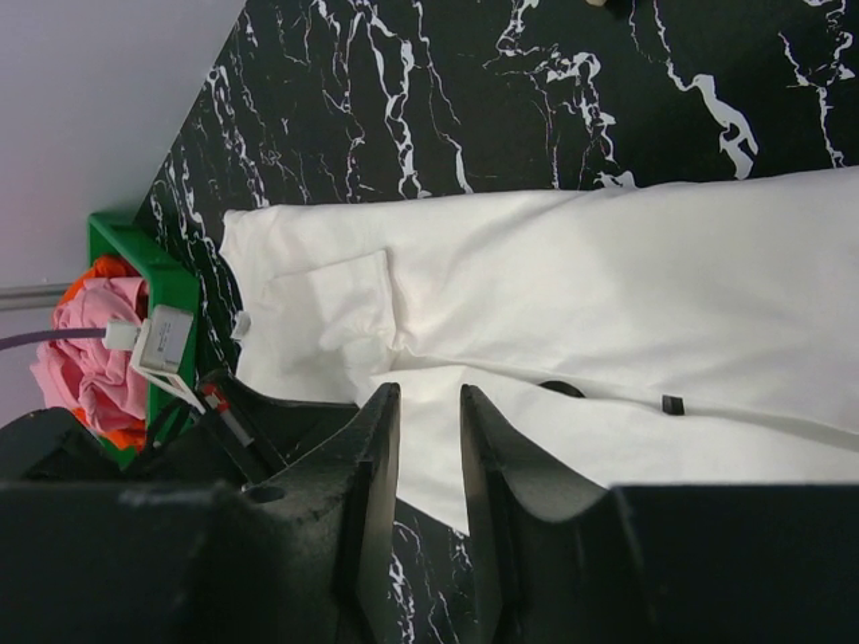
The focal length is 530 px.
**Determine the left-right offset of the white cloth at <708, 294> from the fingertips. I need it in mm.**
Right 129mm.

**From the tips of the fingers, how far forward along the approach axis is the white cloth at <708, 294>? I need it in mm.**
86mm.

